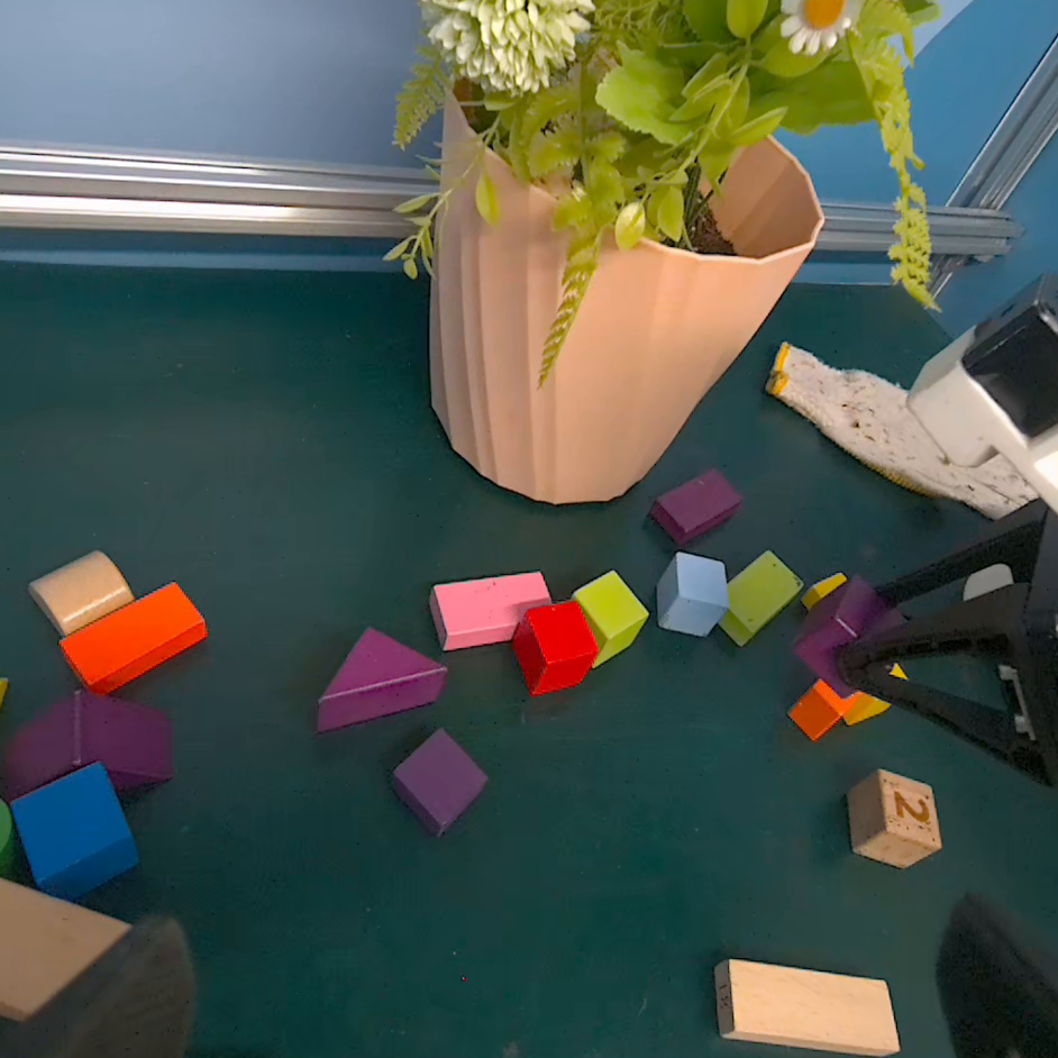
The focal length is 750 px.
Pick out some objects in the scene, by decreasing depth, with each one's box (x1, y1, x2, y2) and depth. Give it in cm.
1. blue block: [657, 553, 729, 636], 40.1 cm
2. pink block: [430, 572, 551, 650], 36.9 cm
3. red cube: [513, 600, 598, 695], 35.5 cm
4. pink flower pot: [430, 106, 823, 503], 34.2 cm
5. wooden rectangular block: [29, 551, 133, 636], 31.7 cm
6. orange block: [61, 583, 207, 694], 31.1 cm
7. wooden rectangular block: [714, 959, 900, 1056], 30.3 cm
8. blue block: [11, 763, 138, 900], 25.6 cm

